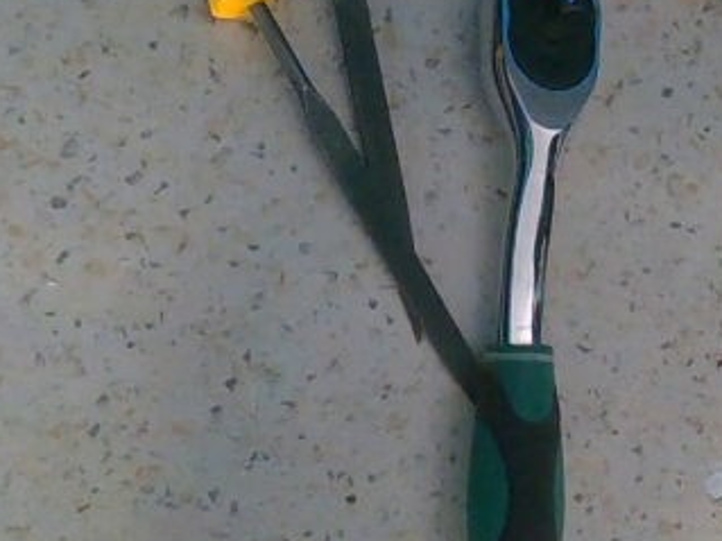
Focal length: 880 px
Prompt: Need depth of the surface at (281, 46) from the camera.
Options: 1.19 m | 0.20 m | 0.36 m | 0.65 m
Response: 0.20 m

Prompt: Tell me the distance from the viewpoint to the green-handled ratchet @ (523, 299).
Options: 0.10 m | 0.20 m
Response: 0.20 m

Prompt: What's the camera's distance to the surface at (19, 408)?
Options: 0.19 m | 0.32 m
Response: 0.19 m

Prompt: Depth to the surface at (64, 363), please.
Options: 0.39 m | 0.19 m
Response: 0.19 m

